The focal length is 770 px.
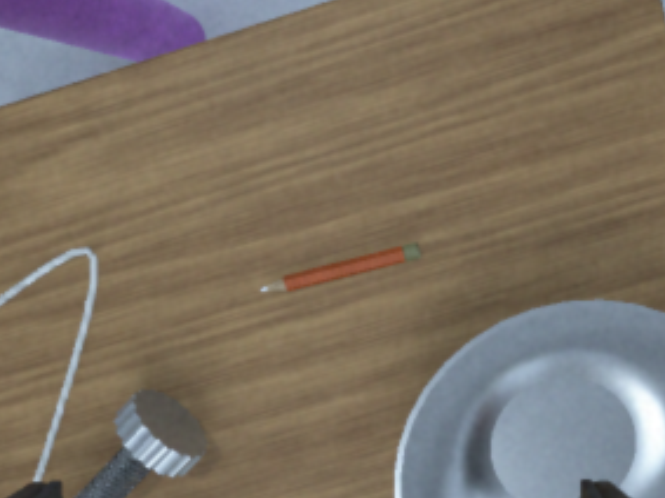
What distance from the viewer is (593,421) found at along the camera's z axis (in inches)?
16.02

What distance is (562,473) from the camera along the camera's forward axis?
0.41 m

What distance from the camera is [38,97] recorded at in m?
0.41

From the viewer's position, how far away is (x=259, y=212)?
1.336 feet

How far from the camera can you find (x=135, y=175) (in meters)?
0.41

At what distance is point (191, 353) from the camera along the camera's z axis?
422 mm
